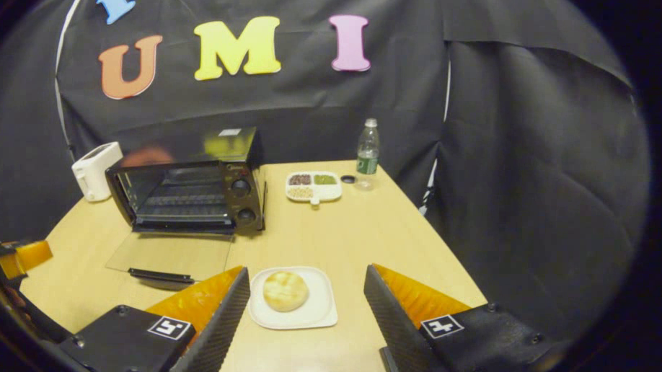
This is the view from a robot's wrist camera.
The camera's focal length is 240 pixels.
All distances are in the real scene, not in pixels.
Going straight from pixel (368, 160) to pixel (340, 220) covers 20.6 centimeters.
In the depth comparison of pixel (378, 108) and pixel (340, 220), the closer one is pixel (340, 220).
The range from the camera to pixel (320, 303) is 33.3 centimeters.
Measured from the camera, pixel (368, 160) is 62.0 centimeters away.
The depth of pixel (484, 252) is 74.6 centimeters.
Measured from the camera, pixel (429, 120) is 96.6 centimeters away.
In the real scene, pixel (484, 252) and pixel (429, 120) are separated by 69.7 centimeters, point to point.
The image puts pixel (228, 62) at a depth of 72.8 centimeters.
